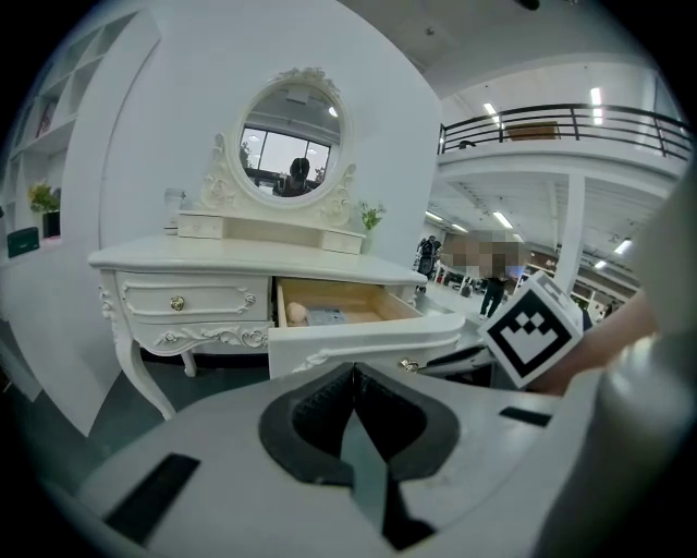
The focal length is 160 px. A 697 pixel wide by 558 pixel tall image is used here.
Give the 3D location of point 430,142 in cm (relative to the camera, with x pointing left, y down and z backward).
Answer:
(-54.7, -94.8, -85.8)

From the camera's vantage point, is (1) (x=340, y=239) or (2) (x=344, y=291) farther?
(1) (x=340, y=239)

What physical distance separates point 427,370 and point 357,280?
10.39 inches

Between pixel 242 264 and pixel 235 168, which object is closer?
pixel 242 264

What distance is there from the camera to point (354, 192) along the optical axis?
2.480ft

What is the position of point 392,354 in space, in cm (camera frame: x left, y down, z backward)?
(-6.3, 11.2, -22.9)

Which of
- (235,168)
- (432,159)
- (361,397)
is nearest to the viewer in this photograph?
(361,397)

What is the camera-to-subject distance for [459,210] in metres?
4.131

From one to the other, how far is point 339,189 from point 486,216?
5220 mm

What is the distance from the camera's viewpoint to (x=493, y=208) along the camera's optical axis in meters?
3.436

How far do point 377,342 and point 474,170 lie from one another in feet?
11.524

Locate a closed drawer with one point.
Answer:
(180, 301)

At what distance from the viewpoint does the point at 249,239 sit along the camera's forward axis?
1.935ft

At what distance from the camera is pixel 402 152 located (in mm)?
795

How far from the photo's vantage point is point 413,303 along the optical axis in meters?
0.565

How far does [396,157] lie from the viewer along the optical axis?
0.792 metres

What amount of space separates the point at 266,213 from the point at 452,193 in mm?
4409

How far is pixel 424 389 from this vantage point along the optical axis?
66 millimetres
